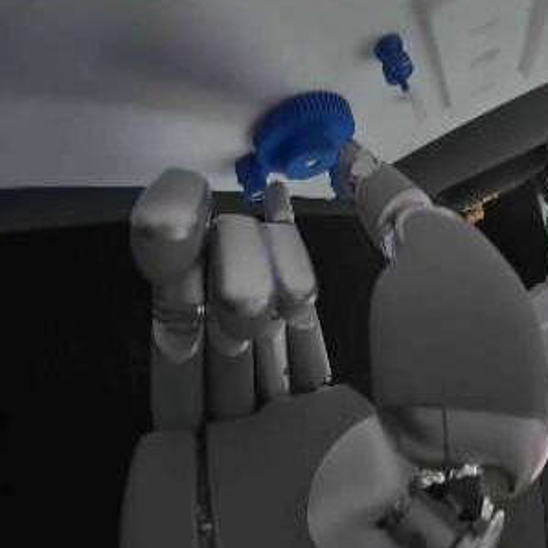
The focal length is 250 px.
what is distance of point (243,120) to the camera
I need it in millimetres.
I'd say 117 mm.
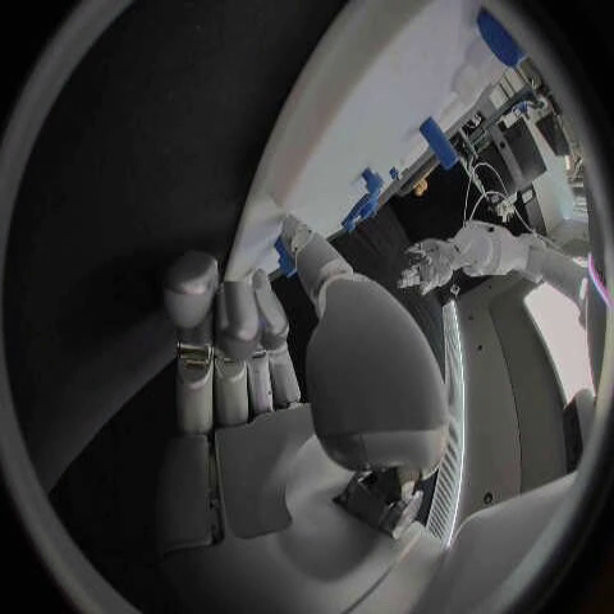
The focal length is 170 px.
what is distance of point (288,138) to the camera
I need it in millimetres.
I'd say 52 mm.
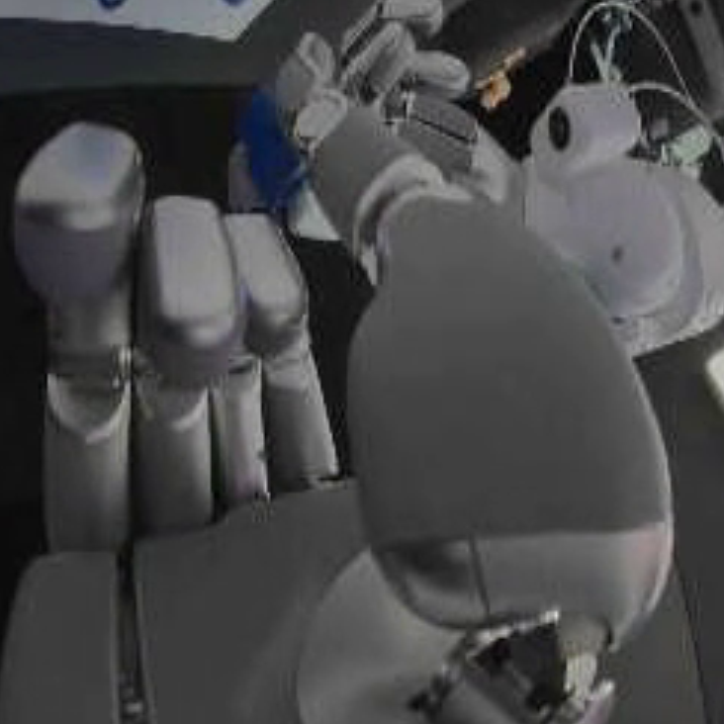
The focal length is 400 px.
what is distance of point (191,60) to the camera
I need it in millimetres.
I'd say 281 mm.
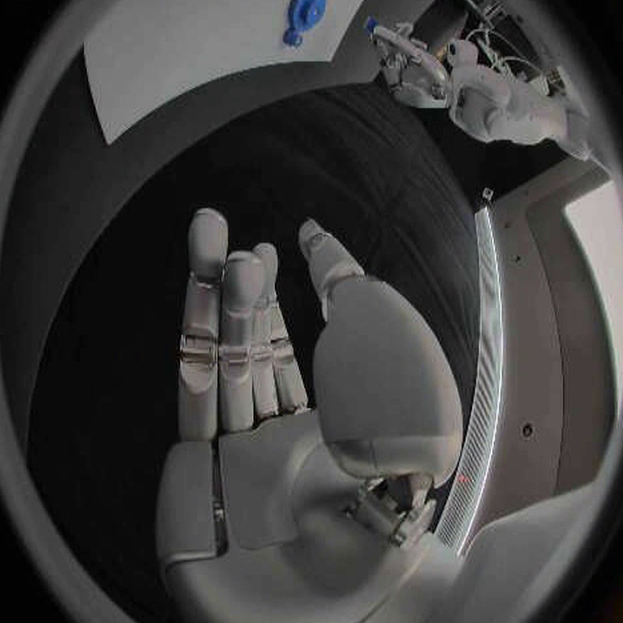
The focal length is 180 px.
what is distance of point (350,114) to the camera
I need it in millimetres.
I'd say 926 mm.
